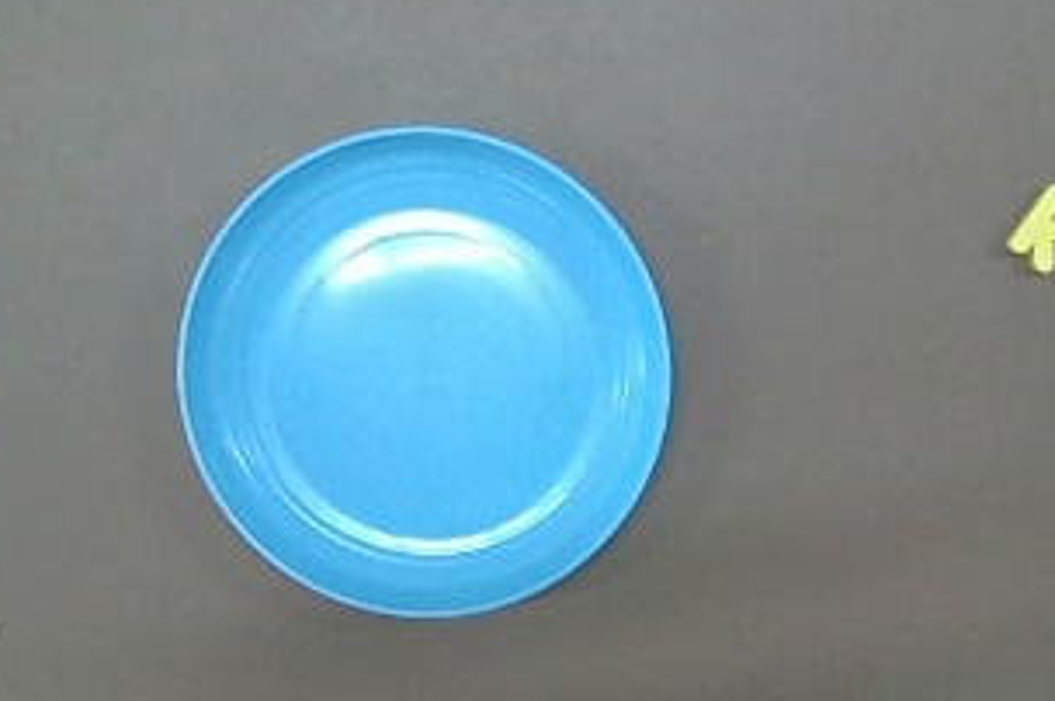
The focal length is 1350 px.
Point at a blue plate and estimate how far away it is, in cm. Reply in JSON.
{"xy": [425, 369], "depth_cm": 56.0}
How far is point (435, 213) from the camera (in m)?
0.55
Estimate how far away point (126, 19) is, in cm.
54.0
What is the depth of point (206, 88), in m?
0.55
